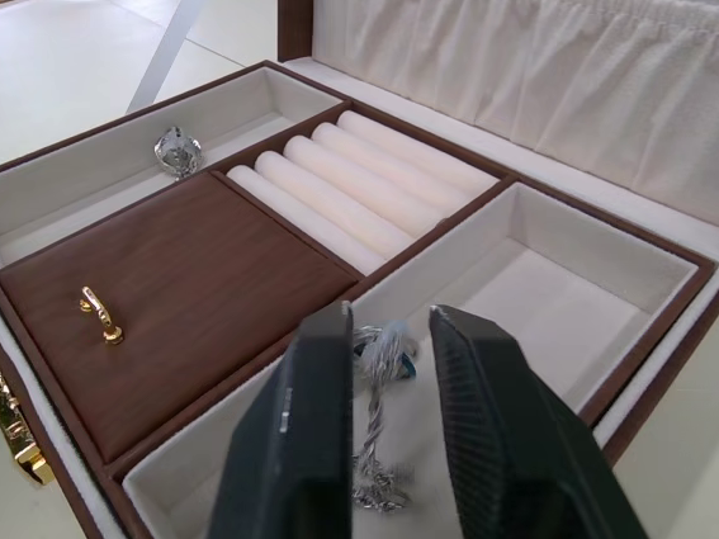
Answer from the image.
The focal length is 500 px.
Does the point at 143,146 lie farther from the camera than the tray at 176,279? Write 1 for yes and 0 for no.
1
